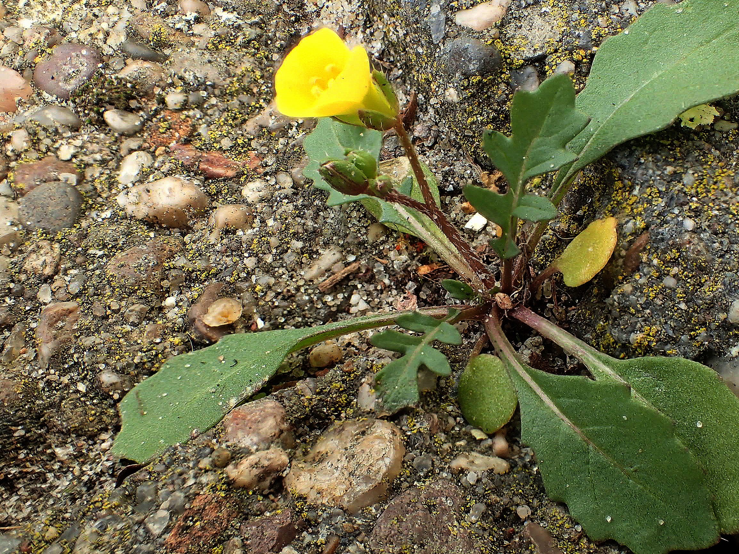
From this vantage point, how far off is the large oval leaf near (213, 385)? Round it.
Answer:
0.08 metres
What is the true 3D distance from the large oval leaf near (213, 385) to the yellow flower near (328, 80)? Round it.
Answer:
0.03 metres
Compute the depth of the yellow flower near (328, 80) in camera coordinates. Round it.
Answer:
0.07 metres
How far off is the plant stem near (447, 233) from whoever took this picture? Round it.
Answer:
0.08 metres
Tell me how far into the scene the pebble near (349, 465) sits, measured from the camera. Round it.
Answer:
0.08 metres
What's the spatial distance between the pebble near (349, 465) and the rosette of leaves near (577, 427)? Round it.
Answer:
0.02 metres
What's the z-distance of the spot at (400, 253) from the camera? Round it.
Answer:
0.10 metres
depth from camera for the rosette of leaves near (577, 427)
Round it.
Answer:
0.08 metres
